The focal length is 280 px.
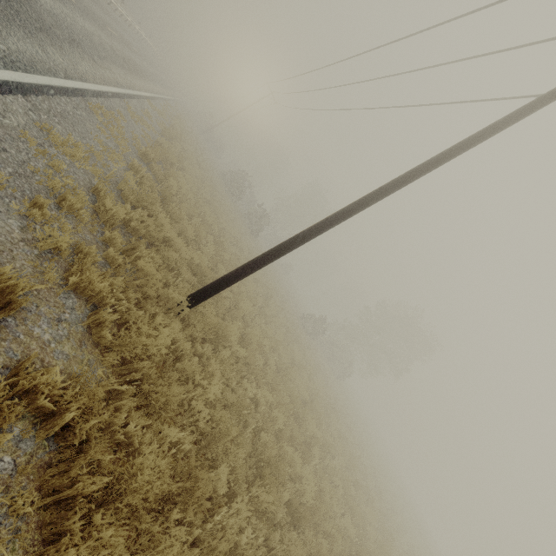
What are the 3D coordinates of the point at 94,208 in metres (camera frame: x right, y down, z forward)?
(-3.60, -1.35, 5.45)

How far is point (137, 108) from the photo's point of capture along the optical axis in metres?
13.7

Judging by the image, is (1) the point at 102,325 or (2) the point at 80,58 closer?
(1) the point at 102,325

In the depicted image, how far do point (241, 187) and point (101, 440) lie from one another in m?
30.5

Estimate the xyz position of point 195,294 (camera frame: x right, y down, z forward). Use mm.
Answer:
(-1774, 362, 5945)

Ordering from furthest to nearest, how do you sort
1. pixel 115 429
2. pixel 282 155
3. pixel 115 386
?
pixel 282 155
pixel 115 386
pixel 115 429

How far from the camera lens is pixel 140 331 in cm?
419

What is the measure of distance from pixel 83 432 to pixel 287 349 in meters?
11.7

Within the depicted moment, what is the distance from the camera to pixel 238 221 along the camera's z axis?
25281 millimetres

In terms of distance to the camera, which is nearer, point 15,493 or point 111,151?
point 15,493

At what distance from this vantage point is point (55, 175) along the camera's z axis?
16.0 ft

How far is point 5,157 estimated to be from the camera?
4035mm

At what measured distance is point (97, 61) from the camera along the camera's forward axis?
10.6m

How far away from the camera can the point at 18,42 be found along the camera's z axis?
5773mm

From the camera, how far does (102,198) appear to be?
5.60m

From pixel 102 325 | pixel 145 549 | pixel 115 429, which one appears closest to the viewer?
pixel 145 549

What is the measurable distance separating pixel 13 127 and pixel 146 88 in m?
17.7

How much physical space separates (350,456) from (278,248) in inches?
554

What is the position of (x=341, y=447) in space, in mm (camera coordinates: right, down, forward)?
(3002, 7985, 13070)

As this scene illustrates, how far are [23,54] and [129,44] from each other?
21.2 metres

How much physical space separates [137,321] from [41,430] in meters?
1.83
